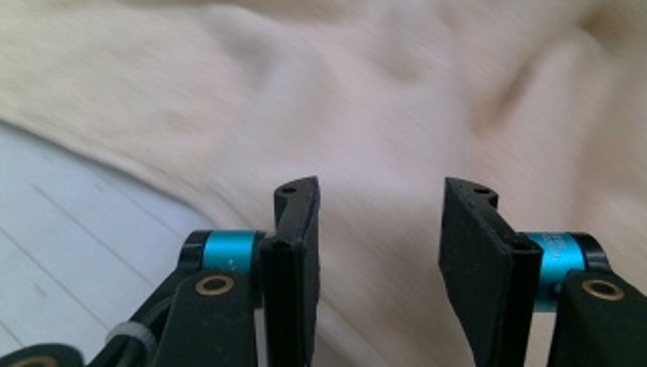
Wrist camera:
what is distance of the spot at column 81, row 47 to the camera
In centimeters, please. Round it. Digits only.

25

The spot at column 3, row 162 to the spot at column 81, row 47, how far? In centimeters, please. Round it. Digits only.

9

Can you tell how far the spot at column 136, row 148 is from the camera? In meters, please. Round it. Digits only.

0.20

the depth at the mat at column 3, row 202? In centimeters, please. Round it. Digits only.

18

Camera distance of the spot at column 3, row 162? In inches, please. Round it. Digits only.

8

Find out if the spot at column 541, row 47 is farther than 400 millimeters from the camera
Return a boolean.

false

